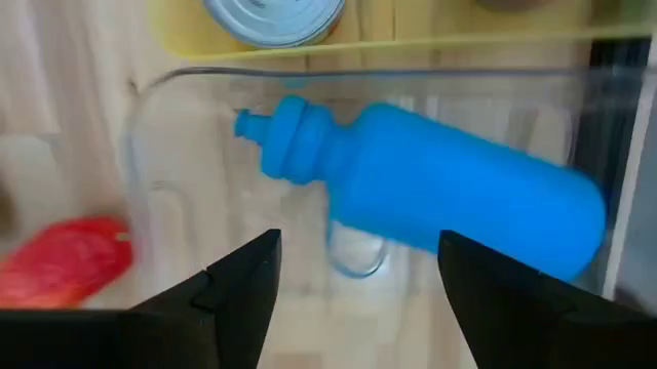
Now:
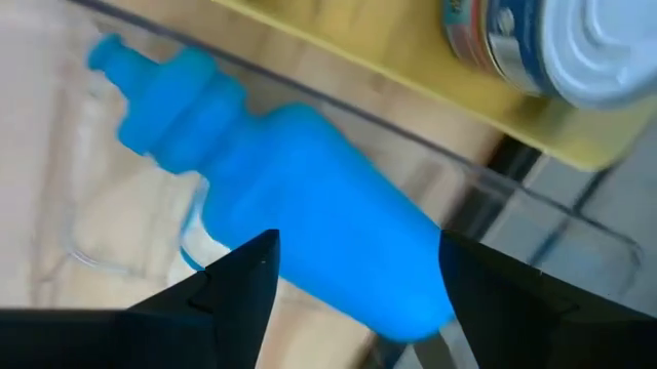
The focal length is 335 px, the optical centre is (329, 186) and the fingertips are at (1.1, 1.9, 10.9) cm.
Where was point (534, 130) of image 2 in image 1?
[621, 18]
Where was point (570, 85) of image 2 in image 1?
out of view
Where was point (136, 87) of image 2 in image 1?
[262, 137]
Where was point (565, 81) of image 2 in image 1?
out of view
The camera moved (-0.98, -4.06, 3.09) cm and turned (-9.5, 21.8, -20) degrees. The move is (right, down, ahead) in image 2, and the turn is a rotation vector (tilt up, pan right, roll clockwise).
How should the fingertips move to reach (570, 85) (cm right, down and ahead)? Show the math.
In image 1: out of view, so can't triangulate
Estimated depth ≈ 13.3 cm
Right of the camera ≈ 9.7 cm
Down from the camera ≈ -4.1 cm
From the fingertips = (right, down, depth) − fingertips = (9.7, -4.1, 13.3) − (1.1, 1.9, 10.9) = (8.6, -6.0, 2.4) cm
Is that point where the fingertips would close? no
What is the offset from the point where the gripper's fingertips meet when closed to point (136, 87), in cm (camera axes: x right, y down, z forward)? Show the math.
In image 1: (262, 137)
Lens distortion: small
Corrected for the turn = (262, 137) rotated by (9.5, -21.8, 20) degrees = (144, 16)
Parallax in y = 16 − 87 = -71 px
Pixels from centre = 16 − 186 = -170 px
Depth = (focal length × move down − pixels from centre × move ahead) / parallax = (335 × (-4.06) − (-170) × 3.09) / (-71) = (-1360.1 − (-525.3)) / (-71) = -834.8 / (-71) = 11.8 cm
Right of the camera = (x − centre x) × depth / focal length = (136 − 329) × 11.8 / 335 = -6.8 cm
Down from the camera = (y − centre y) × depth / focal length = (87 − 186) × 11.8 / 335 = -3.5 cm
From the fingertips = (right, down, depth) − fingertips = (-6.8, -3.5, 11.8) − (1.1, 1.9, 10.9) = (-7.9, -5.4, 0.9) cm
Is that point where the fingertips would close? no
